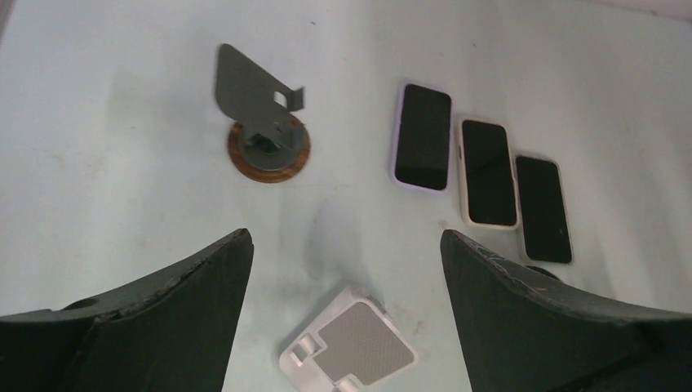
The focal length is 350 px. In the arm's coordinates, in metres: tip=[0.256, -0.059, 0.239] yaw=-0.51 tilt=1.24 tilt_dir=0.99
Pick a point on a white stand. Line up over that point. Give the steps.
White stand: at (351, 351)
Going straight down, the gripper lands at: (297, 290)
Offset right in the image ≈ 0.040 m
Offset up in the image ≈ -0.055 m
Image right, in the arm's axes = (cos(yaw), sin(yaw)) = (cos(-0.51), sin(-0.51)) = (0.873, -0.488)
Image up, in the arm's axes = (-sin(yaw), cos(yaw)) = (0.488, 0.873)
Move = offset right × image right + offset up × image up = 0.040 × (0.873, -0.488) + (-0.055) × (0.488, 0.873) = (0.008, -0.068) m
Goal = tip + move = (0.256, -0.059) + (0.008, -0.068) = (0.264, -0.127) m
Length of the move = √(0.008² + (-0.068)²) = 0.068 m
Already lined up (within 0.02 m)? 0.068 ≥ 0.02, so no
